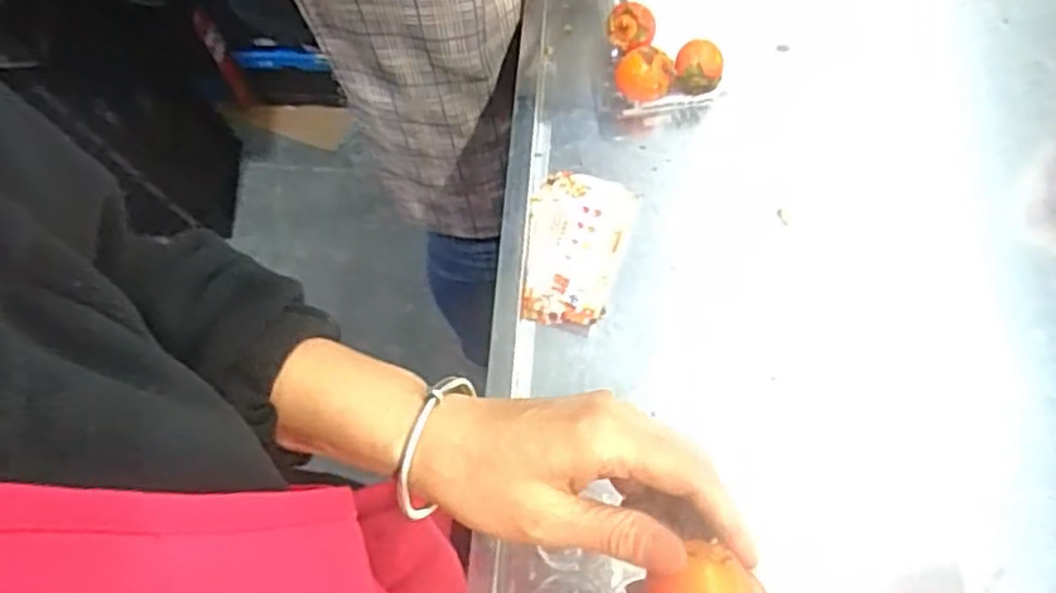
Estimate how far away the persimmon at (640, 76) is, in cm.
62.2
